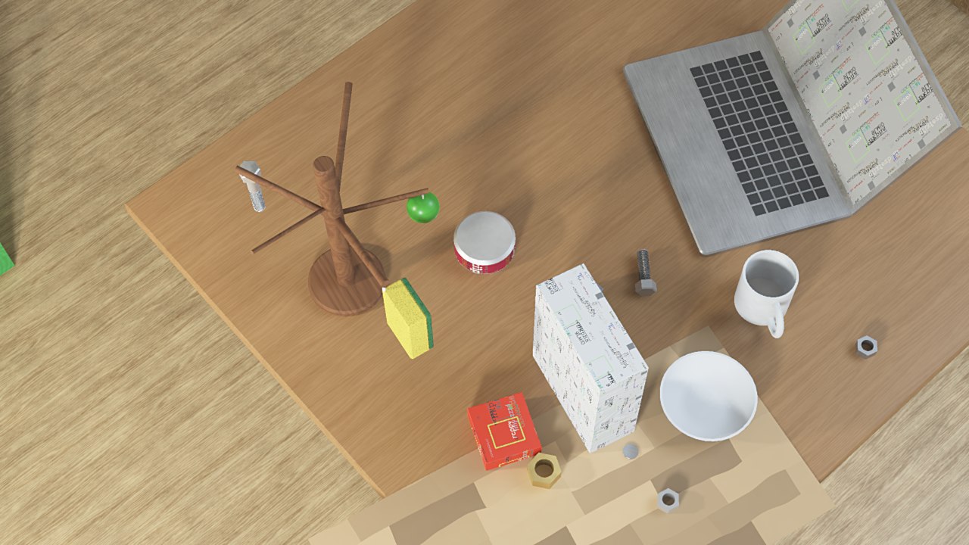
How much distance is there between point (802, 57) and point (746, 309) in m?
0.414

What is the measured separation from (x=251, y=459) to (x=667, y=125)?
105.3cm

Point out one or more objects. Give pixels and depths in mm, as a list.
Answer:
- bolt (253, 185): 1862 mm
- ball (423, 208): 1836 mm

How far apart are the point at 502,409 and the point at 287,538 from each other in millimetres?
861

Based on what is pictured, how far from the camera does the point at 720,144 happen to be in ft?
6.808

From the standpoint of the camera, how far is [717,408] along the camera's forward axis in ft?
6.216

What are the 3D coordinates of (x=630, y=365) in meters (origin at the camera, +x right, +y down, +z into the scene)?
(0.172, 0.109, 1.702)

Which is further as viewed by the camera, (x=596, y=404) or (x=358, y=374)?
(x=358, y=374)

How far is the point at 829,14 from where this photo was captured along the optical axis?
206.3cm

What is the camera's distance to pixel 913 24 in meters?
3.101

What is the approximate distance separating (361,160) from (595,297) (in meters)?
0.498

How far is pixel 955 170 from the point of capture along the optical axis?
6.778 feet

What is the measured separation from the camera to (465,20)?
219.7 centimetres

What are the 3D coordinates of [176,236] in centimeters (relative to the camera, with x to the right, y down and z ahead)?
(-43.3, -5.0, 202.7)

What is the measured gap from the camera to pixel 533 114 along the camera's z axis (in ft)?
6.944

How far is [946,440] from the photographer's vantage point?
8.734 feet

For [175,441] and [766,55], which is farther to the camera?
[175,441]

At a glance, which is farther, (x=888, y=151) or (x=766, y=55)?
(x=766, y=55)
